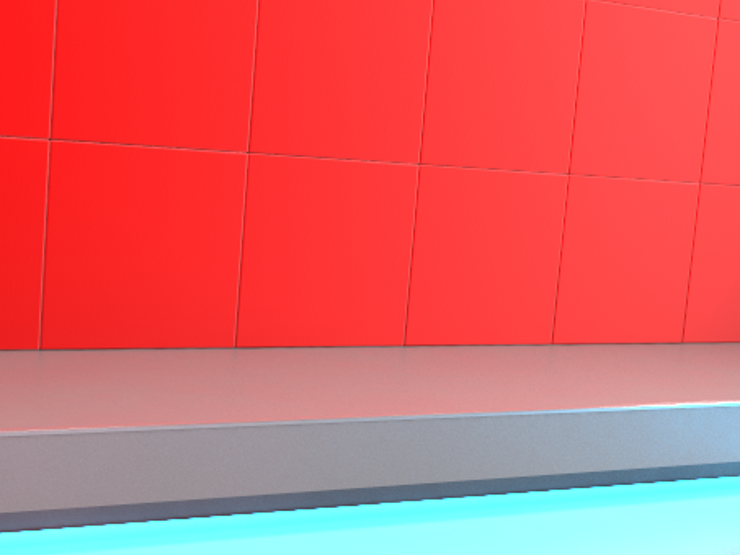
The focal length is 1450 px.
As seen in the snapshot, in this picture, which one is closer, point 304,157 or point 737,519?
point 737,519

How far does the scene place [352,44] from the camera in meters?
3.78

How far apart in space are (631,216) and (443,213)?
66cm

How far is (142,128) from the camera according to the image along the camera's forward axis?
3.55 metres

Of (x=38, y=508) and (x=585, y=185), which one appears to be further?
(x=585, y=185)

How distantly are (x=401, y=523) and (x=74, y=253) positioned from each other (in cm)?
103

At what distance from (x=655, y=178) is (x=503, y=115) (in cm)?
59

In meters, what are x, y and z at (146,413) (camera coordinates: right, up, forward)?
(-0.44, -0.27, 2.91)

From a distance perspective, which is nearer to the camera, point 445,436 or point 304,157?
point 445,436

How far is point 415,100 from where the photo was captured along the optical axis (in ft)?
12.8

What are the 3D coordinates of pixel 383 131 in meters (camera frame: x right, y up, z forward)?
(0.04, 0.39, 3.86)

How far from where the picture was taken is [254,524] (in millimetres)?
3065

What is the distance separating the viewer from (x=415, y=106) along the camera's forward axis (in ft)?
12.8

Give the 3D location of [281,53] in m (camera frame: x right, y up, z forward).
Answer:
(-0.22, 0.57, 3.69)

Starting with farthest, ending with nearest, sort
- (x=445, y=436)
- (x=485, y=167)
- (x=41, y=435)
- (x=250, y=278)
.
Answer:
(x=485, y=167), (x=250, y=278), (x=445, y=436), (x=41, y=435)

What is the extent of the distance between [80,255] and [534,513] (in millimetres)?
1241

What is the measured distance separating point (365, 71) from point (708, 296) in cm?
140

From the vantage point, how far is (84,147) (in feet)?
11.4

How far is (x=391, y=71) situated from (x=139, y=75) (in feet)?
2.26

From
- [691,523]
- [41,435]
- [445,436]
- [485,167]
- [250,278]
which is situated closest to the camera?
[41,435]

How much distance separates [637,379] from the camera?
375 centimetres

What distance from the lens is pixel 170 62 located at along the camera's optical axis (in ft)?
11.7

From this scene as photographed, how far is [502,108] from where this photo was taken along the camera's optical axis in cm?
402
